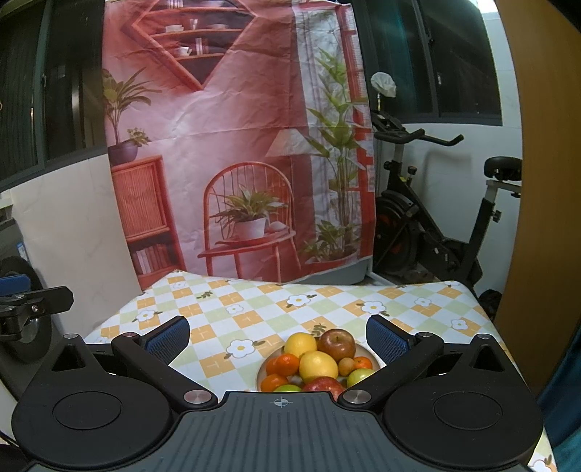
**Question:** distance camera the surface at [130, 70]
Measure in centimetres. No need to be exact. Use a full sentence.
**Answer:** In camera coordinates, the surface at [130, 70] has a depth of 74 centimetres.

**Question:** How far into the scene is the surface at [347, 159], counting from the camera in centimetres? No need to be exact. Use a full sentence.
**Answer:** From the lens, the surface at [347, 159] is about 126 centimetres away.

**Question:** How far does the camera sit from the surface at [360, 389] in centimetres? No need to be exact. Use a full sentence.
**Answer:** The surface at [360, 389] has a depth from the camera of 6 centimetres.

**Question:** What's the straight distance from the surface at [347, 159] over to the surface at [243, 214] in centimetres? No need to be exact. Use a full sentence.
**Answer:** A straight line from the surface at [347, 159] to the surface at [243, 214] would be 59 centimetres long.

**Question:** which is deeper the surface at [88, 129] or the surface at [251, 26]
Use a full sentence.
**Answer:** Between the surface at [88, 129] and the surface at [251, 26], the object deeper in the scene is the surface at [88, 129].

**Question:** How far from the surface at [88, 129] is the surface at [360, 389] in centimetres? No need to be exact. Use a full sentence.
**Answer:** The surface at [360, 389] and the surface at [88, 129] sit about 160 centimetres from each other.

**Question:** How much distance separates the camera from the surface at [243, 214] in centimetres? No need to be exact. Use a full sentence.
**Answer:** Seen from the camera, the surface at [243, 214] lies at a depth of 113 centimetres.

**Question:** I'm checking: the surface at [237, 129] further than 200 centimetres from the camera?
**Answer:** no

